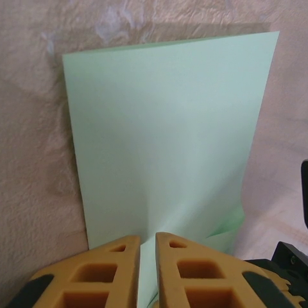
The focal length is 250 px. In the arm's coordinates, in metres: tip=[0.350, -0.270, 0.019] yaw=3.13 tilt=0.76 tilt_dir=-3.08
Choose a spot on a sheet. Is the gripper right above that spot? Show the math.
Sheet: at (165, 128)
Going straight down, the gripper lands at: (142, 241)
Gap right in the picture ≈ 0.009 m
Gap up in the picture ≈ 0.043 m
Picture right, in the arm's axes = (cos(yaw), sin(yaw)) = (cos(3.13), sin(3.13)) = (-1.000, 0.012)
Picture up, in the arm's axes = (-sin(yaw), cos(yaw)) = (-0.012, -1.000)
Move = gap right × picture right + gap up × picture up = 0.009 × (-1.000, 0.012) + 0.043 × (-0.012, -1.000) = (-0.010, -0.043) m
New position = tip + move = (0.350, -0.270) + (-0.010, -0.043) = (0.340, -0.313) m
Length of the move = √((-0.010)² + (-0.043)²) = 0.044 m
Lined up (within 0.02 m)? 0.044 ≥ 0.02, so no
